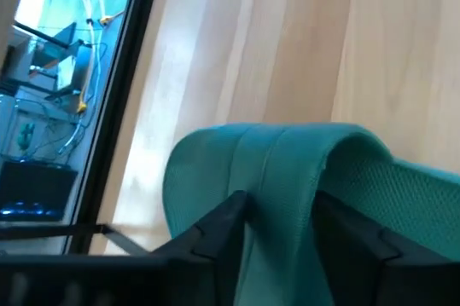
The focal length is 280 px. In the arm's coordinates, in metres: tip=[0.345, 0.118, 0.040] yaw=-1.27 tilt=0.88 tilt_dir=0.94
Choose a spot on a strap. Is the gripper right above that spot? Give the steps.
Strap: at (270, 170)
Going straight down, the gripper lands at: (281, 202)
Offset right in the picture ≈ 0.004 m
Offset up in the picture ≈ 0.009 m
Picture right, in the arm's axes = (cos(yaw), sin(yaw)) = (cos(-1.27), sin(-1.27)) = (0.296, -0.955)
Picture up, in the arm's axes = (-sin(yaw), cos(yaw)) = (0.955, 0.296)
Move = offset right * picture right + offset up * picture up = 0.004 * (0.296, -0.955) + 0.009 * (0.955, 0.296) = (0.010, -0.001) m
Target = tip + move = (0.345, 0.118) + (0.010, -0.001) = (0.355, 0.117) m
Length of the move = sqrt(0.010^2 + (-0.001)^2) = 0.010 m
Lined up (within 0.02 m)? 0.010 < 0.02, so yes
